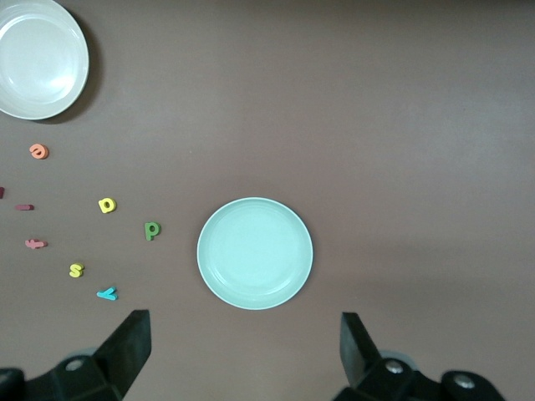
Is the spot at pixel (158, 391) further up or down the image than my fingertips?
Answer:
down
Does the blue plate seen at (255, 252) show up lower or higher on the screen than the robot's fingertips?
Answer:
higher
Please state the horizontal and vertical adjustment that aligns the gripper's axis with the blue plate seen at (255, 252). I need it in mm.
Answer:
left by 10mm / down by 77mm
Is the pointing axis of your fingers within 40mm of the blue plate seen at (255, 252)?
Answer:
no
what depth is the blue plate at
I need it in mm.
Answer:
roughly 573mm
